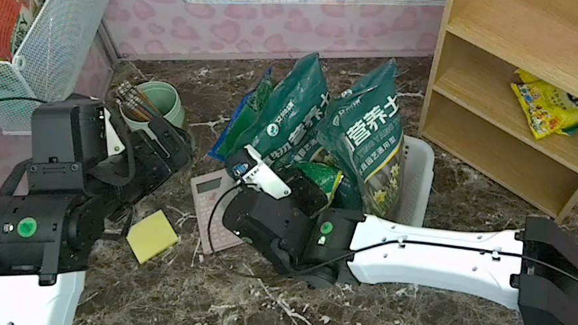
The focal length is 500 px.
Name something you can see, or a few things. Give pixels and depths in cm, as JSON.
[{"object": "wooden shelf unit", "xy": [554, 47], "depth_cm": 79.5}, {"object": "yellow fertilizer packet", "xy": [549, 110], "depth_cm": 86.4}, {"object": "coloured pencils in cup", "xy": [138, 104], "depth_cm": 93.3}]
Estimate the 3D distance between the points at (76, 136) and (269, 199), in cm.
22.5
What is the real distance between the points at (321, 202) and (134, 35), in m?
0.746
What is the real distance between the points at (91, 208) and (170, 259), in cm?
51.5
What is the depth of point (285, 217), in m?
0.598
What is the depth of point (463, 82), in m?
0.954
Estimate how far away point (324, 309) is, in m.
0.853
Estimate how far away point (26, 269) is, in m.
0.393
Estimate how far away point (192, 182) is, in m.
1.002
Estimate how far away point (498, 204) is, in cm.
97.5
